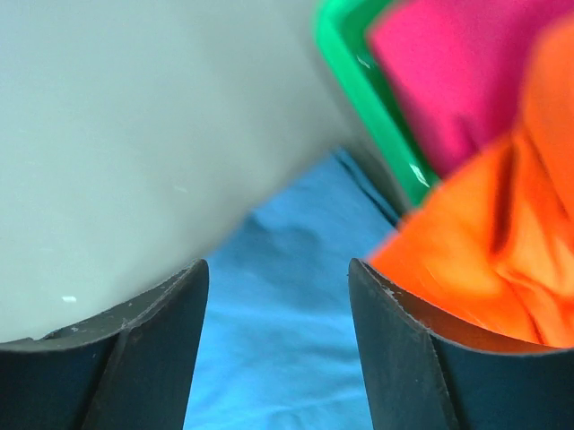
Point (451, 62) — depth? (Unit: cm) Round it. 15 cm
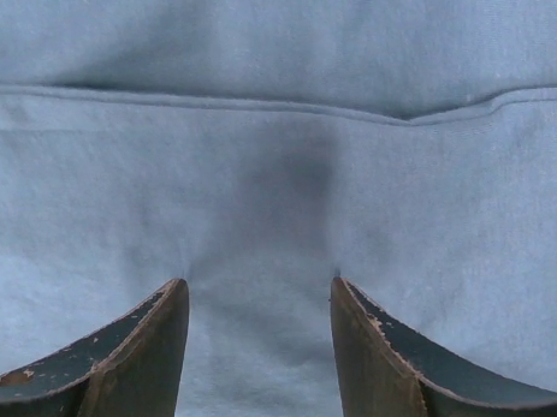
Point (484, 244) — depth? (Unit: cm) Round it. 15 cm
